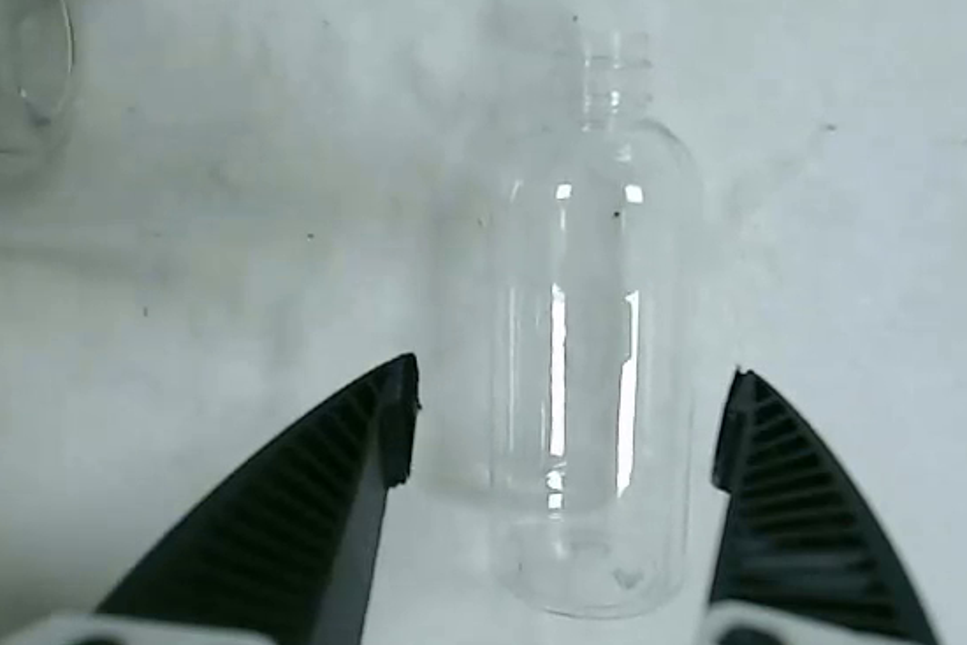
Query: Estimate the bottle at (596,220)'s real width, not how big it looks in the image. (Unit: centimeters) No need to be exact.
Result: 5 cm
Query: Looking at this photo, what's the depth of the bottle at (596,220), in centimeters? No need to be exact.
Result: 18 cm
